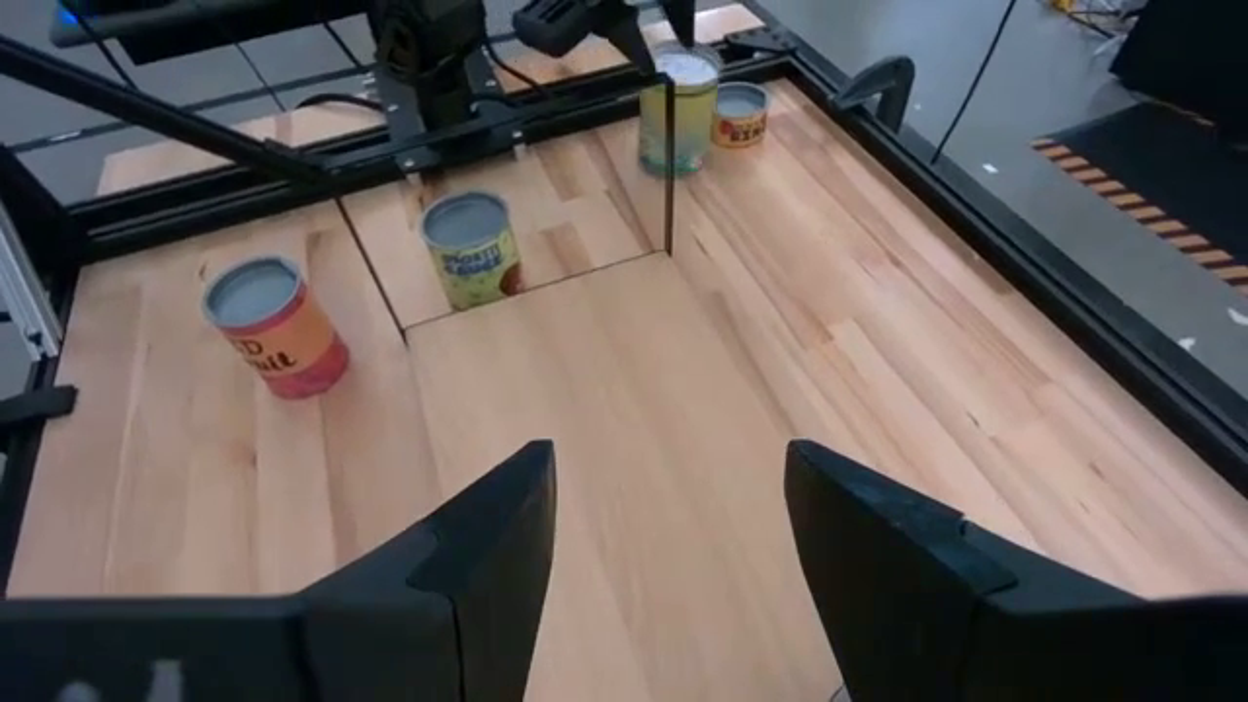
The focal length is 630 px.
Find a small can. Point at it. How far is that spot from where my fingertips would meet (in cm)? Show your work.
Where the fingertips would meet: pixel (682, 463), depth ≈ 10.9 cm
Small can: pixel (262, 309), depth ≈ 40.9 cm
Ahead = object depth − fingertip depth = 40.9 − 10.9 = 30.0 cm
Right of the fingertips ≈ -24.4 cm
Down from the fingertips ≈ -4.9 cm
Straight-line distance = √(ahead² + right² + down²) = √(30.0² + (-24.4)² + (-4.9)²) = 39.0 cm
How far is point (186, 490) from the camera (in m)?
0.421
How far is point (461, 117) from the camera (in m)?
0.613
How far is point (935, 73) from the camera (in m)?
2.378
